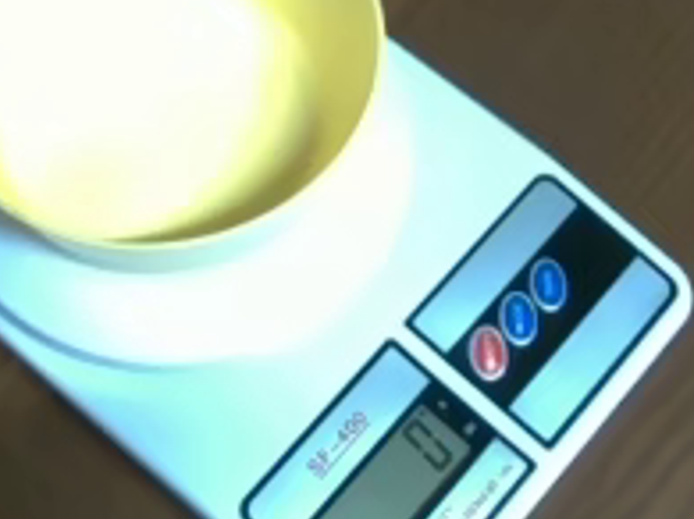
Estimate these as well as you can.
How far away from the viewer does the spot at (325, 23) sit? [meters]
0.325 metres

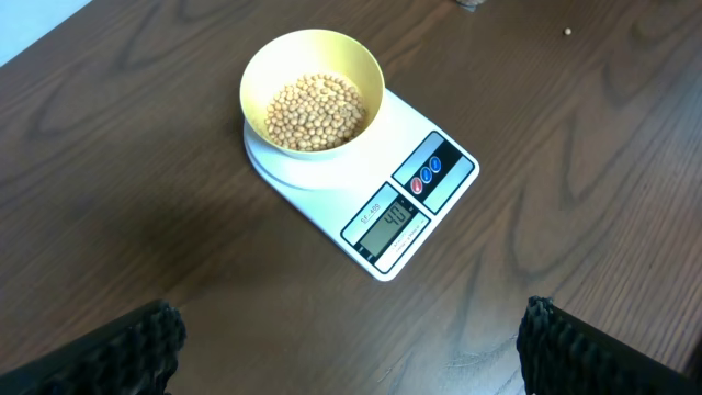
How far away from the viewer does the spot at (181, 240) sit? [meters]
0.334 metres

